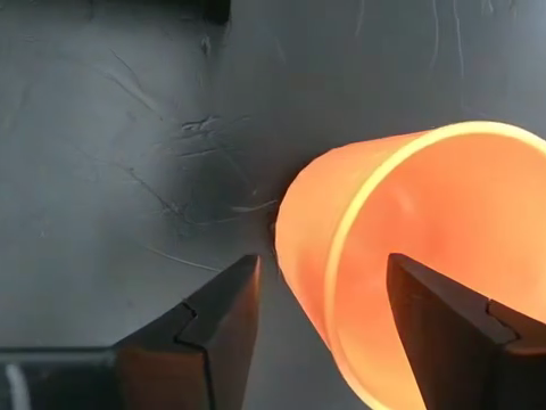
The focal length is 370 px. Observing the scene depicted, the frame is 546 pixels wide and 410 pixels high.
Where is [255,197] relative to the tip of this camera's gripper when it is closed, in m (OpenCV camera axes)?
(-0.024, -0.024, 0.070)

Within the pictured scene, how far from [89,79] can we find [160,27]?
0.037 meters

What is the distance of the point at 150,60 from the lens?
0.162 metres

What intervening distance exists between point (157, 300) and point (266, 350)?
6.1cm

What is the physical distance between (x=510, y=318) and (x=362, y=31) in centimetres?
15.7

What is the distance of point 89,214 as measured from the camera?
16.6 cm

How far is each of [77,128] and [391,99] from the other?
0.148m

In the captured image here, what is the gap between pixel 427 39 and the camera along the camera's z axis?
0.187 metres

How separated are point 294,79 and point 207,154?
0.054m

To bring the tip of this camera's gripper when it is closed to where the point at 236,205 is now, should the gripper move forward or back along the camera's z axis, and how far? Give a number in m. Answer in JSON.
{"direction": "forward", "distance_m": 0.069}

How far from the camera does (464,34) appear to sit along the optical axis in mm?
191

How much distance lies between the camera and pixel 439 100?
0.193 metres

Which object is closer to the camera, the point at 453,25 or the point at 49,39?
the point at 49,39

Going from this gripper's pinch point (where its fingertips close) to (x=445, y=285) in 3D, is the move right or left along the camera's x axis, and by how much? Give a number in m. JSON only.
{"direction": "right", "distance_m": 0.023}

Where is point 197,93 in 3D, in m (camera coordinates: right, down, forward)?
(-0.034, -0.050, 0.168)

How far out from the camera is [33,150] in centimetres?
15.8

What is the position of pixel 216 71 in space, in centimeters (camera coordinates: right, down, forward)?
(-2.5, -6.0, 16.8)

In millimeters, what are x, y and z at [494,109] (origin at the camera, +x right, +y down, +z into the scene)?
(125, -54, 201)

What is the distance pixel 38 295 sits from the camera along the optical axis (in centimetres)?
16.6

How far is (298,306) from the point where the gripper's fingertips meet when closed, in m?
0.088

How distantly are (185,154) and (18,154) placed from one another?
0.220 feet

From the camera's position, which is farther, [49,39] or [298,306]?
[298,306]

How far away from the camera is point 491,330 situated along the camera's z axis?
6.0cm

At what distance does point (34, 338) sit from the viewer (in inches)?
6.61
